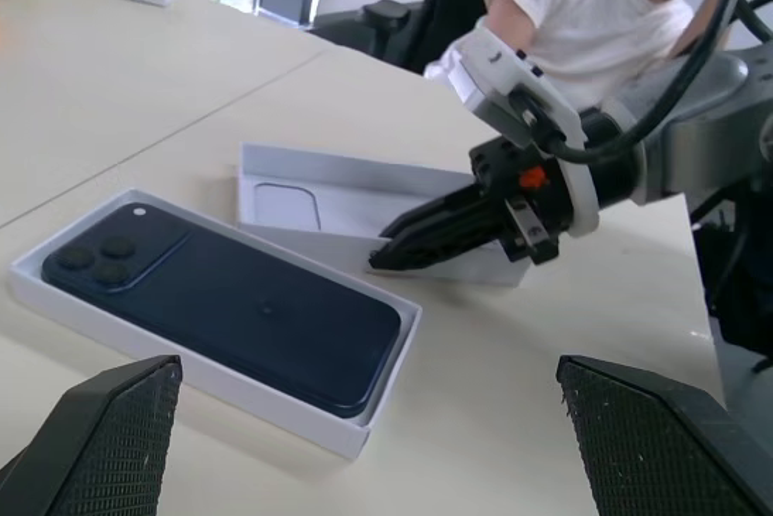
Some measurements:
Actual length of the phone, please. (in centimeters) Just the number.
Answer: 15
